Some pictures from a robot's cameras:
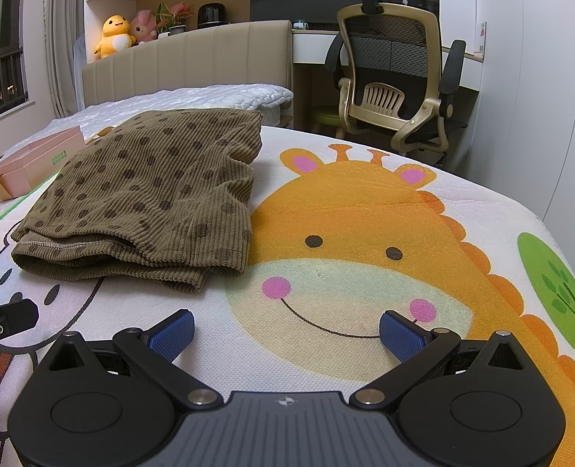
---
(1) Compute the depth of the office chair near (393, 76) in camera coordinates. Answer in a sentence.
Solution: The office chair near (393, 76) appears at a camera distance of 38 in.
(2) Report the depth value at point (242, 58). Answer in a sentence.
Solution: By my estimate, point (242, 58) is 45 in from the camera.
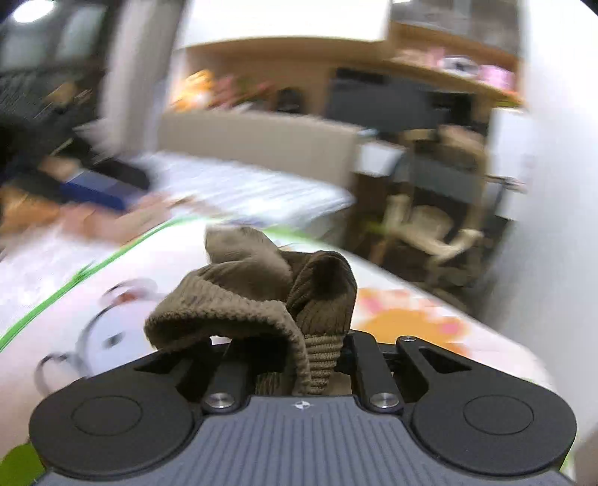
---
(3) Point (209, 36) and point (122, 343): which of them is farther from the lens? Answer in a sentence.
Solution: Of point (209, 36) and point (122, 343), the one farther from the camera is point (209, 36).
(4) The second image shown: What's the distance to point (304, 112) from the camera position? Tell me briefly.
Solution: The range from the camera to point (304, 112) is 70 in.
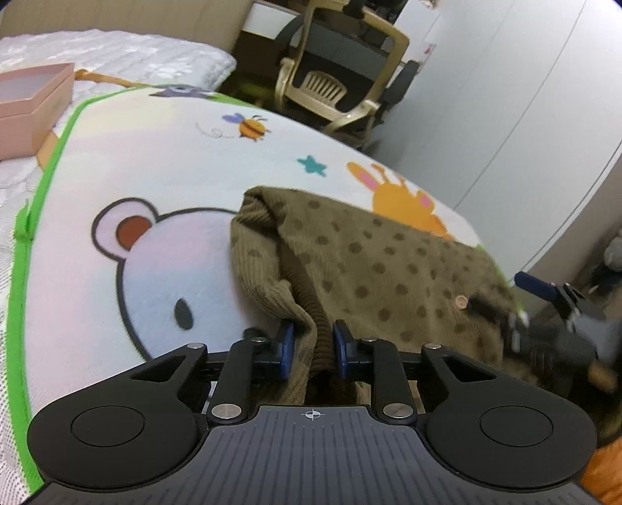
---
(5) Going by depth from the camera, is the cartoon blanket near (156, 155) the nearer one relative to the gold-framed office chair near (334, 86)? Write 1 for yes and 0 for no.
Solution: 1
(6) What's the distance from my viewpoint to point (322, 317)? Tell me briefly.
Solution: Point (322, 317) lies at roughly 6 in from the camera.
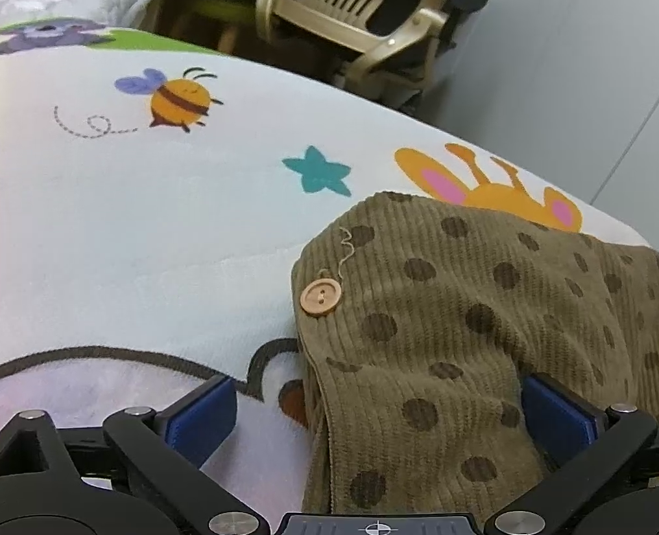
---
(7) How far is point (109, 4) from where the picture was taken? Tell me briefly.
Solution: Looking through the camera, point (109, 4) is about 19 in away.
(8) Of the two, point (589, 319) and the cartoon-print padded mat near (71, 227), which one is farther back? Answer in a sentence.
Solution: Of point (589, 319) and the cartoon-print padded mat near (71, 227), the camera is farther from the cartoon-print padded mat near (71, 227).
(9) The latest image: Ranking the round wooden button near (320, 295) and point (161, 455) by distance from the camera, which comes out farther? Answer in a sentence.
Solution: Of the round wooden button near (320, 295) and point (161, 455), the camera is farther from the round wooden button near (320, 295).
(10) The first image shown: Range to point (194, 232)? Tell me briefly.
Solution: Measured from the camera, point (194, 232) is 7 in away.
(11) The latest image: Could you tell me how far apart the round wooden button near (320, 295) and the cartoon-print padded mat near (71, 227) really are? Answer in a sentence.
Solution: The Euclidean distance from the round wooden button near (320, 295) to the cartoon-print padded mat near (71, 227) measures 5 in.
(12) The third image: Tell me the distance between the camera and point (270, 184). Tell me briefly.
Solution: Point (270, 184) sits 12 in from the camera.
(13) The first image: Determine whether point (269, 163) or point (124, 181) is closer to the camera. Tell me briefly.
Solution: Depth-wise, of point (269, 163) and point (124, 181), the nearer is point (124, 181).
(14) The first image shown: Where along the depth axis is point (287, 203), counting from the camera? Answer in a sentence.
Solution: Seen from the camera, point (287, 203) lies at a depth of 10 in.
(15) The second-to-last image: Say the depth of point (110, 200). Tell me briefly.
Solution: Point (110, 200) has a depth from the camera of 7 in.
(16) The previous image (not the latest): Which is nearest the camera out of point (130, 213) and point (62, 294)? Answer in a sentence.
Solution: Weighing point (130, 213) against point (62, 294) for camera distance, the nearer is point (62, 294).
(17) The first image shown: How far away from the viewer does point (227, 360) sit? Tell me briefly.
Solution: Along the camera's viewing axis, point (227, 360) is 5 in out.
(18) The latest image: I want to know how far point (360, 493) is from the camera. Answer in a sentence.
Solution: Relative to the camera, point (360, 493) sits at a depth of 4 in.
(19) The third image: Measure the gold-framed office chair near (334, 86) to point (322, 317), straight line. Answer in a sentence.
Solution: The vector from the gold-framed office chair near (334, 86) to point (322, 317) has a length of 46 in.
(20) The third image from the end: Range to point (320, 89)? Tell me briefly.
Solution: The z-distance from the camera to point (320, 89) is 66 in.
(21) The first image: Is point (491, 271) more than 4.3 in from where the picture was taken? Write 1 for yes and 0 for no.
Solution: 1
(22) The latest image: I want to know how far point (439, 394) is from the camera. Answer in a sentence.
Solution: Relative to the camera, point (439, 394) sits at a depth of 5 in.
